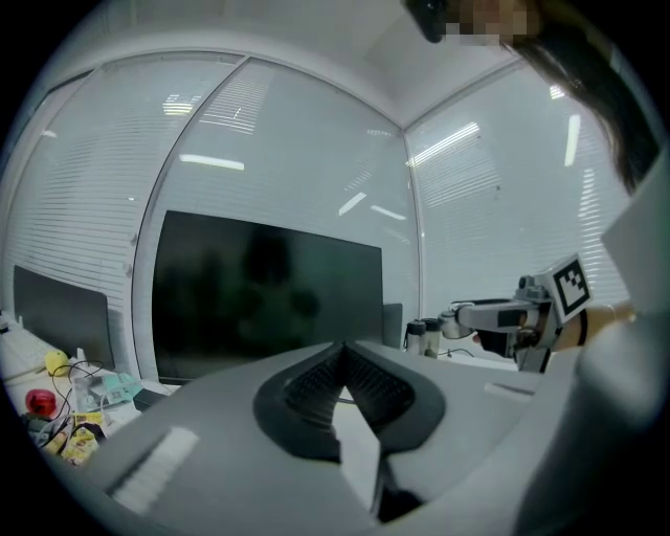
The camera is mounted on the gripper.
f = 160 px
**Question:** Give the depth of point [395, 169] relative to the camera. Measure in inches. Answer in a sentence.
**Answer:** Point [395, 169] sits about 35.0 inches away.

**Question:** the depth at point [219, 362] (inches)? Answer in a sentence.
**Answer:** The depth is 9.8 inches.

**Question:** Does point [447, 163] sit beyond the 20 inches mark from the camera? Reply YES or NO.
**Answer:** YES

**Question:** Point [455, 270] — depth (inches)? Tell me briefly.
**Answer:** 27.9 inches from the camera.

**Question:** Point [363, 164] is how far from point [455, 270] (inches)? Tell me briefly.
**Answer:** Around 29.0 inches, point to point.

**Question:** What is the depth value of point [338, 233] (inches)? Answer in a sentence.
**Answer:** Point [338, 233] sits about 24.5 inches away.

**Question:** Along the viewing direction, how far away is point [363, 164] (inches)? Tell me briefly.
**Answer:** Somewhere near 29.2 inches.

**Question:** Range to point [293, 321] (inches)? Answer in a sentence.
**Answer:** Its depth is about 13.8 inches.

